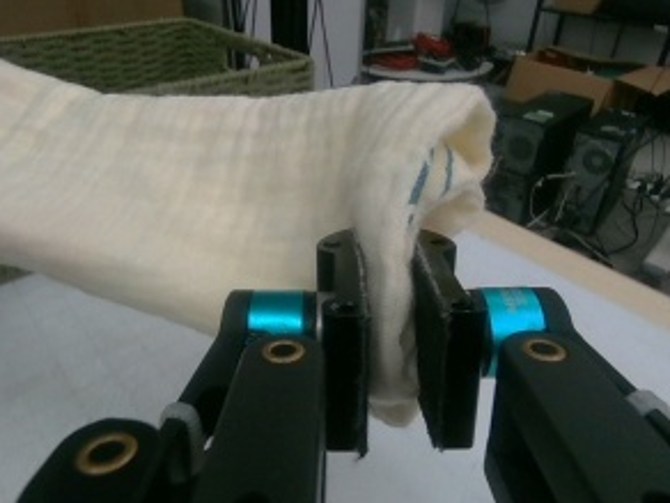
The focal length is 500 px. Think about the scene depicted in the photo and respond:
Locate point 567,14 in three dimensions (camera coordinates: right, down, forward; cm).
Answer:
(139.5, -141.7, 299.2)

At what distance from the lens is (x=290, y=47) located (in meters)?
1.42

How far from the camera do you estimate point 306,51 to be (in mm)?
1468

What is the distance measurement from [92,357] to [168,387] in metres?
0.06

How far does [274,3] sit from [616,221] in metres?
1.37

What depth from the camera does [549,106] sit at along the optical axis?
1678mm

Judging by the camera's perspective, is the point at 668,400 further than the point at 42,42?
No

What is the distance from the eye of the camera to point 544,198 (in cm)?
169.8

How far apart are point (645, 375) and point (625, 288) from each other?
109 mm

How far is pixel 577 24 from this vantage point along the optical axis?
2.98m

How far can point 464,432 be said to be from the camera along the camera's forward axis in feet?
0.27

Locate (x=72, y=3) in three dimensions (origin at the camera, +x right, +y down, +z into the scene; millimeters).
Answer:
(-854, -806, 1604)

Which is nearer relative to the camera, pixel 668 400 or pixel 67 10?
pixel 668 400

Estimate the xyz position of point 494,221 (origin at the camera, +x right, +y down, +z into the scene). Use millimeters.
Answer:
(156, -29, 490)

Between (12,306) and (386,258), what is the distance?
0.35m

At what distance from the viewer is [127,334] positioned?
0.33 m

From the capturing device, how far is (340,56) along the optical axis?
2.40m

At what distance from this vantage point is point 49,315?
34.4cm

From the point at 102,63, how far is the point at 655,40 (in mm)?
3106

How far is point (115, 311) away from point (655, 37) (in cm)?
328.7

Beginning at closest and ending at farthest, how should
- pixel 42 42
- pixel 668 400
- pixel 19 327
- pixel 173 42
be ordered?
1. pixel 668 400
2. pixel 19 327
3. pixel 42 42
4. pixel 173 42

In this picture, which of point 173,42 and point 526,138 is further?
point 526,138

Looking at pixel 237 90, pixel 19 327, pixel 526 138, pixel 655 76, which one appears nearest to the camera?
pixel 19 327
